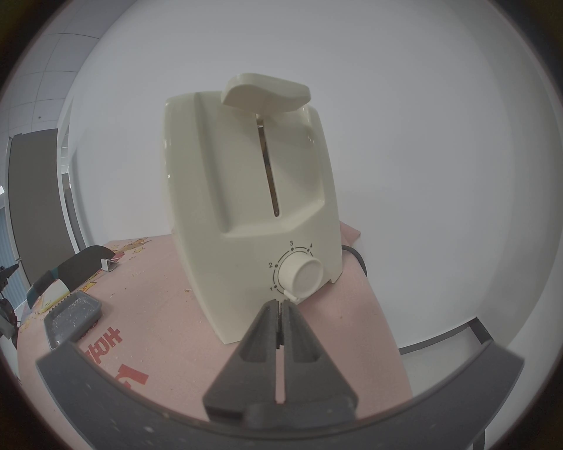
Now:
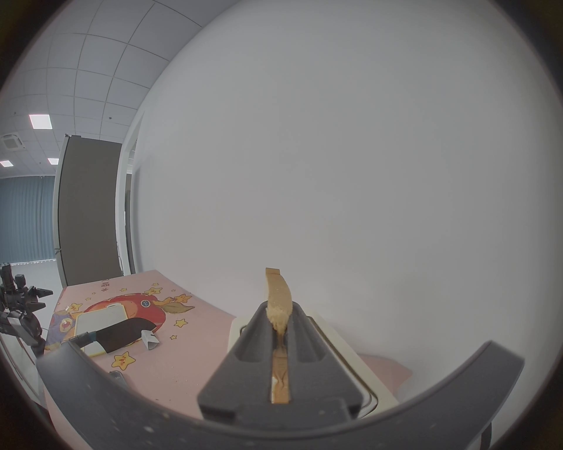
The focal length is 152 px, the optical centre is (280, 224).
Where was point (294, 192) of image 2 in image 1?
hidden
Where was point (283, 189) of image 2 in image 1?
hidden
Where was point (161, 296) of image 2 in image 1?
[119, 248]
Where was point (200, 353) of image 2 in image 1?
[157, 255]
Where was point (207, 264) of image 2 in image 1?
[155, 192]
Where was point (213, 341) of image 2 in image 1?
[170, 246]
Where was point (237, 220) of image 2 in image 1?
hidden
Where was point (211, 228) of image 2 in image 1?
[155, 155]
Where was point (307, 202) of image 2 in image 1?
hidden
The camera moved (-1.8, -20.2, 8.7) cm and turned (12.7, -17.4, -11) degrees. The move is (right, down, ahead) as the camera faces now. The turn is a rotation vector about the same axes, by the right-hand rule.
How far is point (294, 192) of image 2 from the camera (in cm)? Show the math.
In image 1: hidden, so can't triangulate
Depth by eye ≈ 31.1 cm
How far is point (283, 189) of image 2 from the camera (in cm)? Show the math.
In image 1: hidden, so can't triangulate
Depth by eye ≈ 32.4 cm
